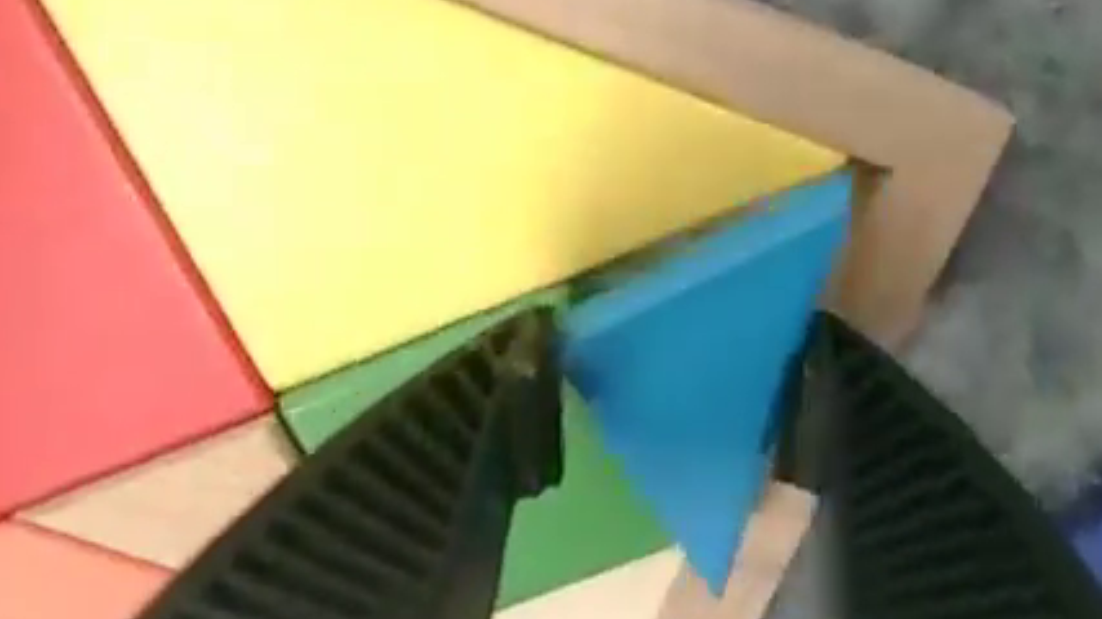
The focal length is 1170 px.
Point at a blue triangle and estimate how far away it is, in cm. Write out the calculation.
Pixel: (711, 334)
Opposite edges: (564, 312), (785, 384)
Span in pixels = √((785 − 564)² + (384 − 312)²) = 232 px
Actual span ≈ 2.4 cm
Distance = focal length × actual span / span in pixels = 1170 × 2.4 / 232 = 12.1 cm
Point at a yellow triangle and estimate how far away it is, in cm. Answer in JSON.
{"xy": [362, 140], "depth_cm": 12.1}
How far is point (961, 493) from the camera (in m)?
0.098
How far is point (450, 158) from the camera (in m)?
0.122
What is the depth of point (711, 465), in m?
0.122
